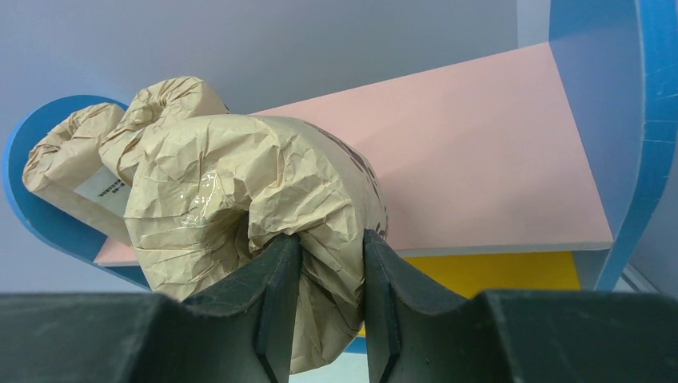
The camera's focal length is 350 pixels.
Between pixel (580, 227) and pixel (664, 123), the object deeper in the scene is pixel (580, 227).
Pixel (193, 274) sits five inches from the camera.
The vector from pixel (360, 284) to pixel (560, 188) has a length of seven inches.
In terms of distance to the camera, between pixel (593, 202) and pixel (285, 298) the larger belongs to pixel (593, 202).
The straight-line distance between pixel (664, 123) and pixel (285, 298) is seven inches.
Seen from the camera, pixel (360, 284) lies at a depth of five inches.
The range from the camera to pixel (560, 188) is nine inches.
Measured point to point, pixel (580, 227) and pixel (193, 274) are nine inches apart.
